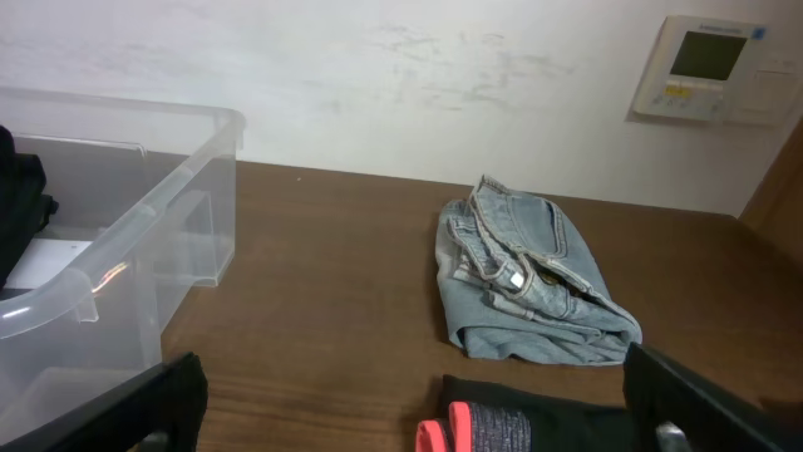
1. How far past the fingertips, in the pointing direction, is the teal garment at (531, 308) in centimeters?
Roughly 22 centimetres
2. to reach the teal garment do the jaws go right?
Yes
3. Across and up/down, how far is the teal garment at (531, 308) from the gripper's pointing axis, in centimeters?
Right 11 centimetres / down 14 centimetres
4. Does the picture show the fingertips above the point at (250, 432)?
Yes
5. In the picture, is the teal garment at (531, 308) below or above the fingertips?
Above
